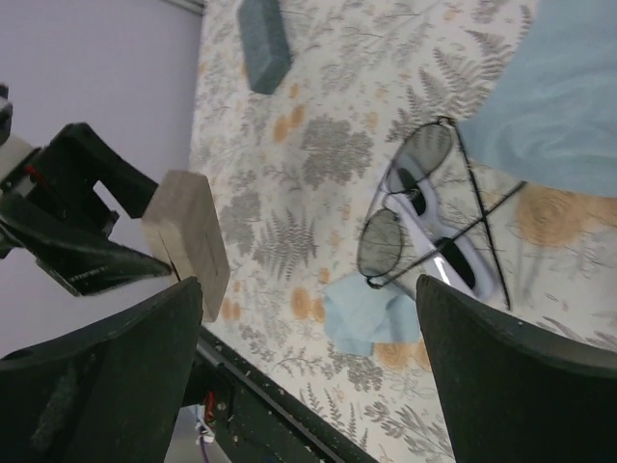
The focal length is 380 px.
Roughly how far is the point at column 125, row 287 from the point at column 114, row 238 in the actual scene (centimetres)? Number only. 11.6
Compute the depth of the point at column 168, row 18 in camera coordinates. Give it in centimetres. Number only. 85.0
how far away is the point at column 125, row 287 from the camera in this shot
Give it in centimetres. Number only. 85.4
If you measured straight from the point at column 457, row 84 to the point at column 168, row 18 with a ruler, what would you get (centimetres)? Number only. 79.6
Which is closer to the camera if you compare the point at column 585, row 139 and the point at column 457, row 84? point at column 585, row 139
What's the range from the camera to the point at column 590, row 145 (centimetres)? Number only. 22.7
